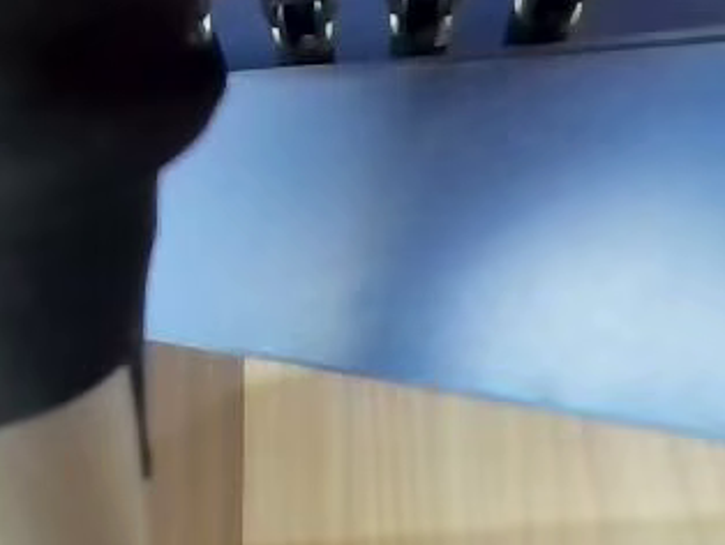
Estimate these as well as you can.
**Question:** Need the closer of pixel (183, 509) and pixel (467, 243) to the camera.
**Answer:** pixel (467, 243)

**Question:** camera to pixel (546, 338) distance pls
Round it.
**Answer:** 4 in

**Question:** From this vantage point, how far off is pixel (139, 506)? Round it.
**Answer:** 3 in

